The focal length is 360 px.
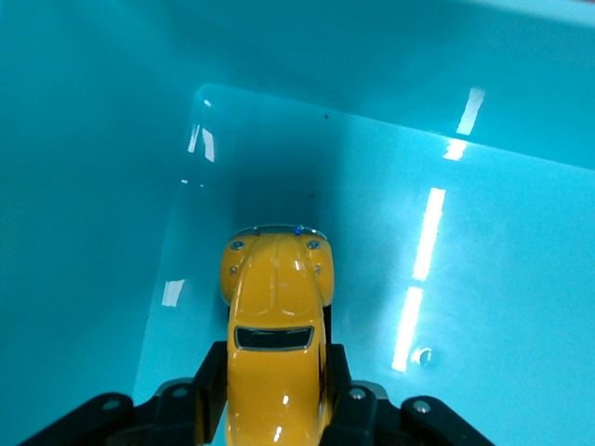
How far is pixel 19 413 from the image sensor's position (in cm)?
12.4

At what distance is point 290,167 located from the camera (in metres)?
0.18

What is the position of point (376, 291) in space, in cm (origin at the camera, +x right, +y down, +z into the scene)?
(3.8, 3.2, 17.9)

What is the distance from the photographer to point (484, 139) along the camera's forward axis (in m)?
0.16

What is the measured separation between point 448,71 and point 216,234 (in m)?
0.13

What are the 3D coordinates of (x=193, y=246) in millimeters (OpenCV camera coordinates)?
(-55, 10, 186)

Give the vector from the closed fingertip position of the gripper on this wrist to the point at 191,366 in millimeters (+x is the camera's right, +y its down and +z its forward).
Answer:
(-48, 13, 29)

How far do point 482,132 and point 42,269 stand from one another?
17.6 cm

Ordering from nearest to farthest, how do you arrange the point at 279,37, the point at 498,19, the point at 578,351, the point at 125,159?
the point at 498,19 < the point at 279,37 < the point at 125,159 < the point at 578,351

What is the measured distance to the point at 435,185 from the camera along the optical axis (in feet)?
0.56

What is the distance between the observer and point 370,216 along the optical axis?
17.6cm

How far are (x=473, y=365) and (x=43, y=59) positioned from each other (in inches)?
8.34

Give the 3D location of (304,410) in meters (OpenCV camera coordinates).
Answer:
(0.001, 0.064, 0.124)

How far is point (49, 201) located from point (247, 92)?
0.328 feet

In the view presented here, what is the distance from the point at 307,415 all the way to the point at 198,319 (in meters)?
0.09

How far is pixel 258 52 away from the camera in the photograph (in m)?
0.13

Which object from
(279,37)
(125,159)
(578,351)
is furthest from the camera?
(578,351)

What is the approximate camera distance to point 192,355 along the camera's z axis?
19.2 centimetres

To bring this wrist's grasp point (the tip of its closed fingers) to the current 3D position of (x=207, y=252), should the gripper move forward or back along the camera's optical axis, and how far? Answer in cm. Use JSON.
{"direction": "forward", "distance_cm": 2.2}

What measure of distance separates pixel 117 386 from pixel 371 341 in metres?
0.13

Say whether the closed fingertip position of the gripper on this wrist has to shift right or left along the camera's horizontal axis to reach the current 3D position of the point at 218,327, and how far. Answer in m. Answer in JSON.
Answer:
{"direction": "left", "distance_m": 0.032}

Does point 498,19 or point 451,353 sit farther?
point 451,353

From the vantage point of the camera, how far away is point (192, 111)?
0.588 ft

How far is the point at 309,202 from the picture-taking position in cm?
17.8

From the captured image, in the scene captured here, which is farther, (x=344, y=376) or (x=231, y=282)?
(x=231, y=282)

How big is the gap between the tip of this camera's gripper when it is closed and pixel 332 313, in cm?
3.7

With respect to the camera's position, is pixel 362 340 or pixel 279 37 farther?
pixel 362 340
